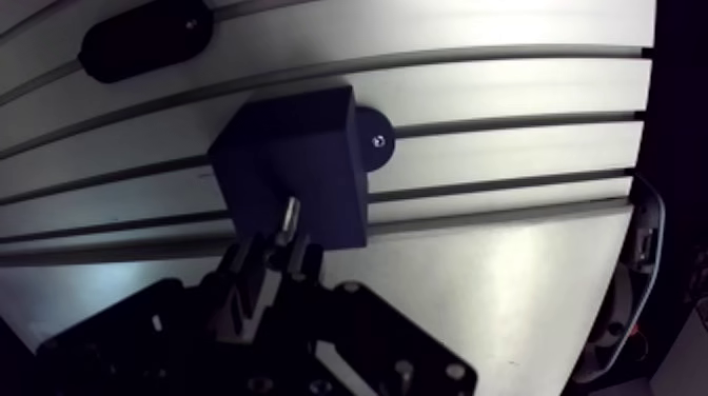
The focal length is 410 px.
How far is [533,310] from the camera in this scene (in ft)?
1.145

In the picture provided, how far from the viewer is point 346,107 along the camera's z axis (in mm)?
215

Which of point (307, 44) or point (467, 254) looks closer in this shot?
point (307, 44)

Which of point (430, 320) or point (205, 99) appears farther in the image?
point (430, 320)

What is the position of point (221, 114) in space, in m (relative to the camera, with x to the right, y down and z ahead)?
(-0.088, -0.065, 0.263)

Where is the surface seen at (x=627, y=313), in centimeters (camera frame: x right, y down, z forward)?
(28.3, 10.7, 33.1)

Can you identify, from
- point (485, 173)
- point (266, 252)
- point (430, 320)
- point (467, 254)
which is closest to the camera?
point (266, 252)

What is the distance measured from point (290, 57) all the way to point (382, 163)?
0.300 feet

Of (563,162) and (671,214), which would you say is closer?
(563,162)

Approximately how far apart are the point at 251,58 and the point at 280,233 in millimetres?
125

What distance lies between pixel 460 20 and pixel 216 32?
0.153 m

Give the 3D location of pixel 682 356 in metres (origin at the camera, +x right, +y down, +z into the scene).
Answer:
(2.018, 0.896, 1.708)

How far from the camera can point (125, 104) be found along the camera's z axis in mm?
258

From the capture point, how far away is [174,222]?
0.323 m

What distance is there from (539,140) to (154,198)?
11.92 inches

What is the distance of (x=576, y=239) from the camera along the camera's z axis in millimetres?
299

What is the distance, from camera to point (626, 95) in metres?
0.235

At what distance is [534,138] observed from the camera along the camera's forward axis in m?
0.263

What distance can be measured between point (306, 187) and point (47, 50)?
239 millimetres

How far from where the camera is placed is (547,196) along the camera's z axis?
0.290m

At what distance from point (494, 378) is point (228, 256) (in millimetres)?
379

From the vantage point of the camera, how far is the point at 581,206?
0.291m

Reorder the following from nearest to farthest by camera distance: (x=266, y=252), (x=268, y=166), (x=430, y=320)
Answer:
(x=266, y=252) → (x=268, y=166) → (x=430, y=320)
